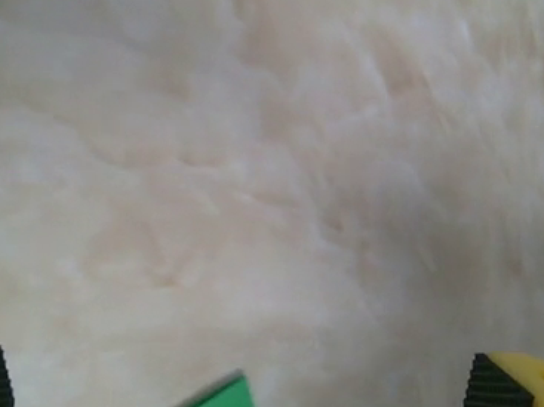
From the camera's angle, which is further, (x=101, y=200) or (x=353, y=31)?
(x=353, y=31)

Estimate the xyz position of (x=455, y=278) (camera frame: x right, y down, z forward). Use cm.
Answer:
(9.6, 3.9, 31.6)

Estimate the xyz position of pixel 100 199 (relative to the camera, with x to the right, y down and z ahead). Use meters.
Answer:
(-0.057, -0.002, 0.191)

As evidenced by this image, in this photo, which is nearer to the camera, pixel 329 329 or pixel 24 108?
pixel 24 108

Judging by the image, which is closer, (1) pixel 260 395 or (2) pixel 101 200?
(2) pixel 101 200

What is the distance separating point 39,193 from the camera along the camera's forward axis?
178 millimetres

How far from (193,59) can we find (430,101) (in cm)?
14.6

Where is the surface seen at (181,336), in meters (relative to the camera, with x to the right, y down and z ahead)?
(-0.032, 0.047, 0.209)

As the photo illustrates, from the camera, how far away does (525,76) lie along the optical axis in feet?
1.221

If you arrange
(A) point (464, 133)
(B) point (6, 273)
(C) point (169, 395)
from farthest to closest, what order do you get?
(A) point (464, 133), (C) point (169, 395), (B) point (6, 273)

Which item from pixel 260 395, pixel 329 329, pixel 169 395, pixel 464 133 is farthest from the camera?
pixel 464 133

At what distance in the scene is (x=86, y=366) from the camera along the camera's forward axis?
0.187 m

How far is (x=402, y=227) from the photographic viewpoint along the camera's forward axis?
11.38 inches

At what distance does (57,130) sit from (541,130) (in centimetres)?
31.4

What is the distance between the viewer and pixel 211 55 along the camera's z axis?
0.220 metres

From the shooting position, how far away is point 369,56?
27.9cm

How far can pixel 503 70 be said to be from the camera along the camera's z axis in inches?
13.99

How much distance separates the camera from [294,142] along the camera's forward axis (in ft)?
0.807

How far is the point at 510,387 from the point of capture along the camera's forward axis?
0.085 metres

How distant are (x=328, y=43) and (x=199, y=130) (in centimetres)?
8.2

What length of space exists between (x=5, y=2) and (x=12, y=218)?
0.220 feet

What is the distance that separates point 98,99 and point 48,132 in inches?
0.82

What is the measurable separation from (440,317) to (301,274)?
0.099 metres
